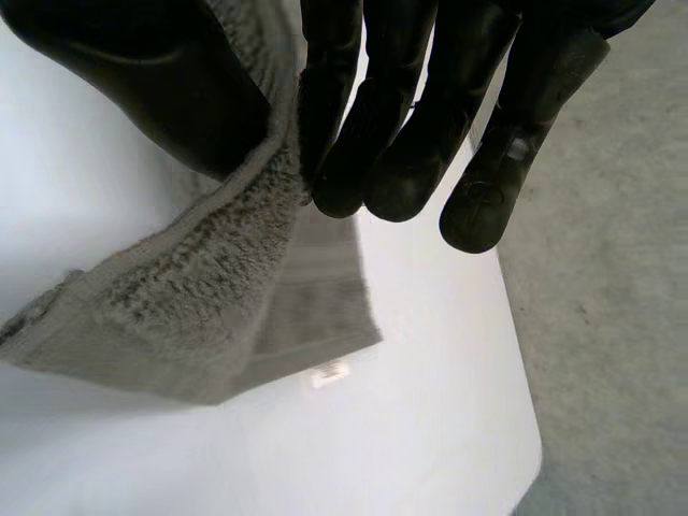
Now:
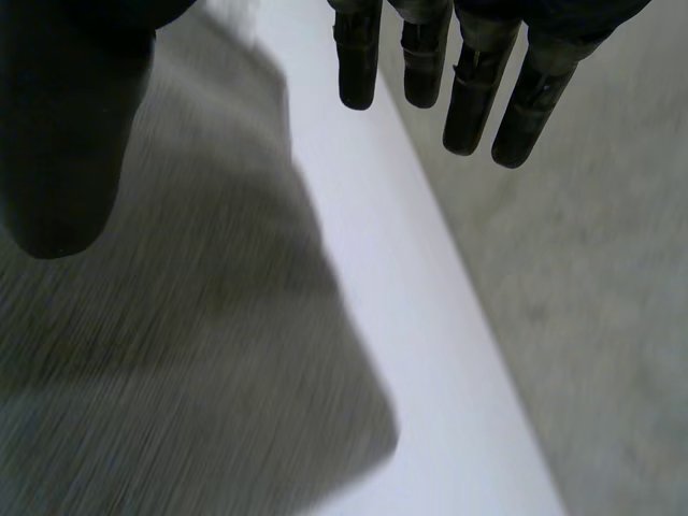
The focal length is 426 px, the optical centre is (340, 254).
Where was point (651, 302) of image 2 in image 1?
[625, 184]
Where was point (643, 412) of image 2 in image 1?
[597, 276]
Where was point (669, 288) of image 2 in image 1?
[643, 171]
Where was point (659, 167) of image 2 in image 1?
[663, 54]
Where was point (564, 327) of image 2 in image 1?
[548, 203]
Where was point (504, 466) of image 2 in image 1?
[465, 298]
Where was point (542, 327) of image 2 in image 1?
[529, 202]
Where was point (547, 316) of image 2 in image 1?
[535, 193]
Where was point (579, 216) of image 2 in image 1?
[580, 102]
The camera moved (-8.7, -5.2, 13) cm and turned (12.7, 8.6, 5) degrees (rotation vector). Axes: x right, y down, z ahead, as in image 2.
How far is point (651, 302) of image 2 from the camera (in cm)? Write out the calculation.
Match in image 1: (625, 184)
Lens distortion: small
Without the rotation = (625, 184) rotated by (-12.7, -8.6, -5) degrees = (534, 261)
Parallax in x = 534 - 651 = -117 px
Pixels from centre = 534 - 340 = 194 px
Depth = (focal length · move right - pixels from centre · move ahead) / parallax = (426 · (-8.7) - 194 · 13) / (-117) = (-3706.2 - 2522) / (-117) = -6228.2 / (-117) = 53.2 cm
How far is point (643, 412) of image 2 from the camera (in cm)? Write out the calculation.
Match in image 1: (597, 276)
Lens distortion: small
Without the rotation = (597, 276) rotated by (-12.7, -8.6, -5) degrees = (527, 349)
Parallax in x = 527 - 643 = -116 px
Pixels from centre = 527 - 340 = 187 px
Depth = (focal length · move right - pixels from centre · move ahead) / parallax = (426 · (-8.7) - 187 · 13) / (-116) = (-3706.2 - 2431) / (-116) = -6137.2 / (-116) = 52.9 cm
